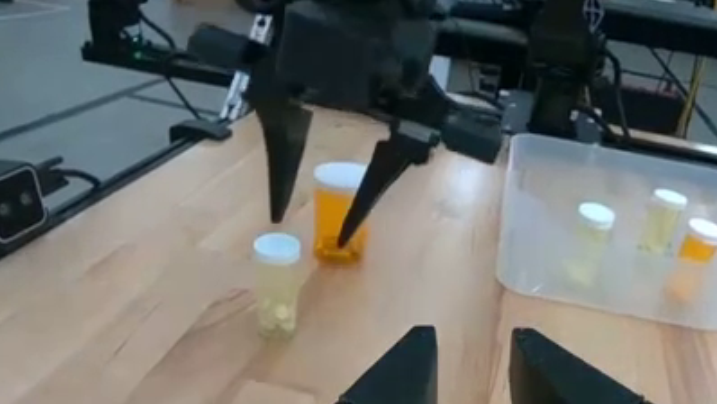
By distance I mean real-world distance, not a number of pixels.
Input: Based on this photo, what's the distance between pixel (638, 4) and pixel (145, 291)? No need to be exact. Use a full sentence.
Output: A string stretched from pixel (638, 4) to pixel (145, 291) would measure 1066 millimetres.
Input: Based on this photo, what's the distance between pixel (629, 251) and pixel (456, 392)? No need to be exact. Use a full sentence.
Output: A string stretched from pixel (629, 251) to pixel (456, 392) would measure 161 millimetres.
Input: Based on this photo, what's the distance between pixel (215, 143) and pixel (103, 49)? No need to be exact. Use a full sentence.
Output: A string stretched from pixel (215, 143) to pixel (103, 49) would measure 335 millimetres.
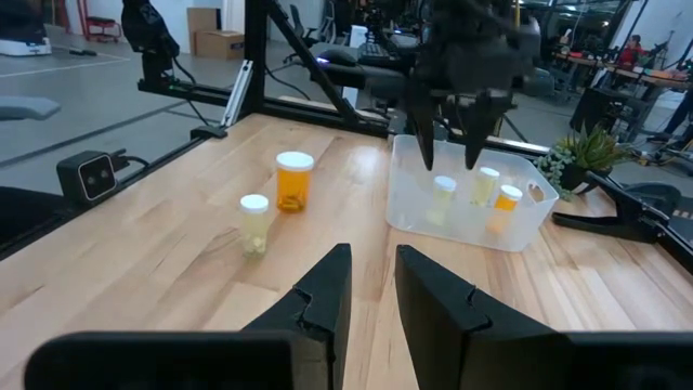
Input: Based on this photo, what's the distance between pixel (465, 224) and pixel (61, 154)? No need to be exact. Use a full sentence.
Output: A string stretched from pixel (465, 224) to pixel (61, 154) would measure 2482 millimetres.
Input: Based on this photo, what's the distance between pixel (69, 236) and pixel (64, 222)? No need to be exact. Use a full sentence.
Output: A string stretched from pixel (69, 236) to pixel (64, 222) would measure 30 millimetres.
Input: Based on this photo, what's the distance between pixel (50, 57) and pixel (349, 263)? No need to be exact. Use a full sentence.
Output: A string stretched from pixel (50, 57) to pixel (349, 263) would measure 5189 millimetres.
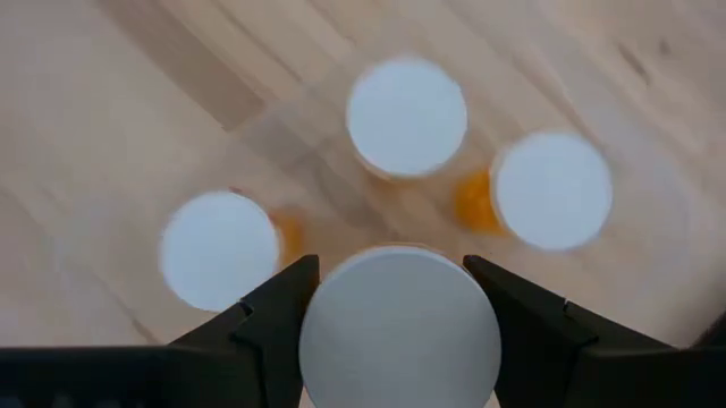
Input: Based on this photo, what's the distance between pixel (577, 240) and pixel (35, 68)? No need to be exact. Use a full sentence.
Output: A string stretched from pixel (577, 240) to pixel (35, 68) would measure 301 millimetres.
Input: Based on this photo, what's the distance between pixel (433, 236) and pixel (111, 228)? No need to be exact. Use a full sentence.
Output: A string stretched from pixel (433, 236) to pixel (111, 228) would measure 187 millimetres.
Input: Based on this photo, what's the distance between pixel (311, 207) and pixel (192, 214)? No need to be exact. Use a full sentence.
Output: A string stretched from pixel (311, 207) to pixel (192, 214) would measure 83 millimetres.
